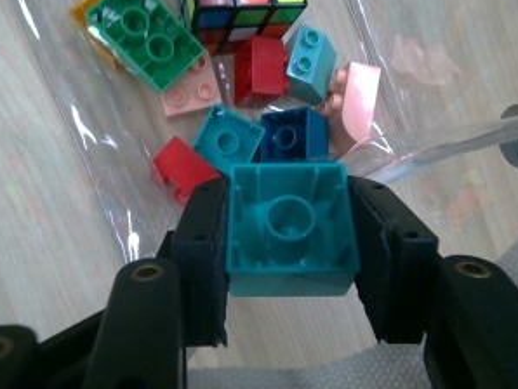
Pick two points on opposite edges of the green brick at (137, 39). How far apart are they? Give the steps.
Physical span ≈ 3.4 cm
Edge pixels: (118, 58), (170, 9)
Apparent span = √((170 − 118)² + (58 − 9)²) = 71 px
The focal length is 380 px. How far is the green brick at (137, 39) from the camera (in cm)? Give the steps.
Depth = focal length × physical span ÷ apparent span = 380 × 3.4 ÷ 71 = 18.2 cm
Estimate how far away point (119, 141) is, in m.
0.214
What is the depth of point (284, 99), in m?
0.236
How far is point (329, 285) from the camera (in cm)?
8.8
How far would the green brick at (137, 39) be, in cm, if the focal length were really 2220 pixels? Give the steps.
Depth = focal length × physical span ÷ apparent span = 2220 × 3.4 ÷ 71 = 106.3 cm
